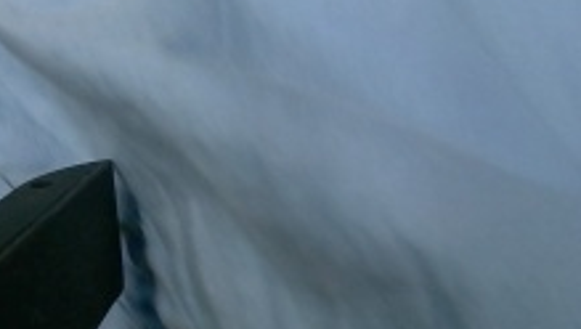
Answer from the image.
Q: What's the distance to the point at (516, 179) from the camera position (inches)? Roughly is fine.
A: Approximately 4 in.
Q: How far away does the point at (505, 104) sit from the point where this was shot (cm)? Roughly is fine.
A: Depth: 9 cm.
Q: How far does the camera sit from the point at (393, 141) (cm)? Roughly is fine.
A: It's about 9 cm away.
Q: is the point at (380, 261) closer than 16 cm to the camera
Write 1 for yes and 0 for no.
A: 1
